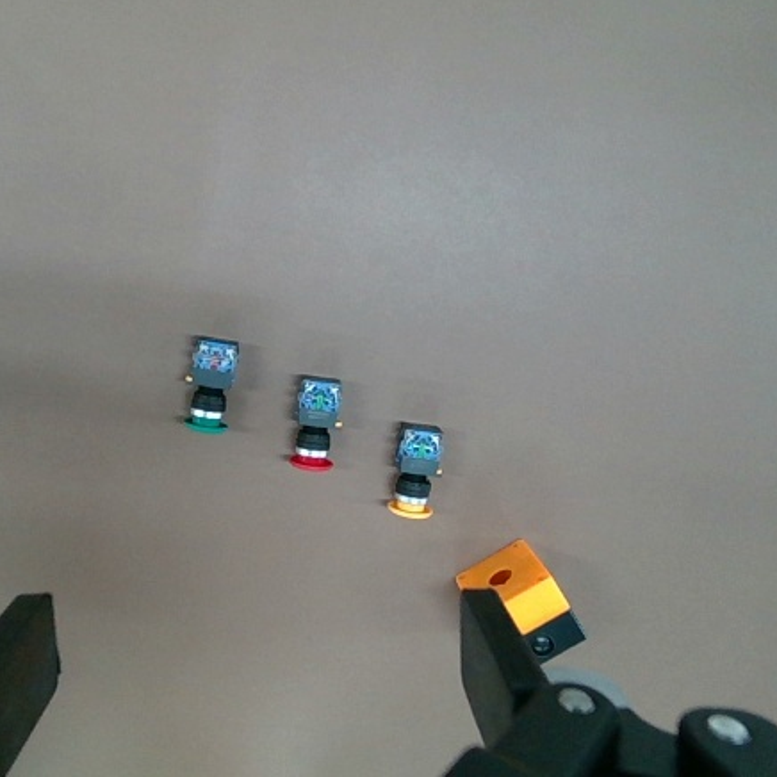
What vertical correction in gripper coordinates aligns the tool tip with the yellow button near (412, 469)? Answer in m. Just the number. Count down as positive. 0.088
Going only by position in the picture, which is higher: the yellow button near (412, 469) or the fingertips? the yellow button near (412, 469)
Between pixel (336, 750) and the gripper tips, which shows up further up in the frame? the gripper tips
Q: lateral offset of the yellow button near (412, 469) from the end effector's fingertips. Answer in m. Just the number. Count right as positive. 0.107
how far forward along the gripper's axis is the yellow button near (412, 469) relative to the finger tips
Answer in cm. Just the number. 41.3
